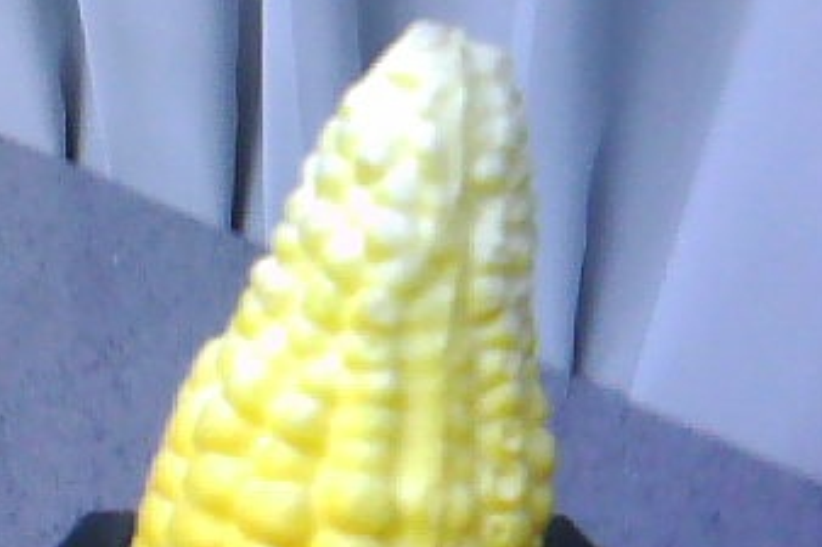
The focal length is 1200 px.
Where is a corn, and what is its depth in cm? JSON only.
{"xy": [348, 499], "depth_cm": 9.2}
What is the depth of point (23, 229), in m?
0.704
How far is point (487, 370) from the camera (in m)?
0.098
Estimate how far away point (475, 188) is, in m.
0.096
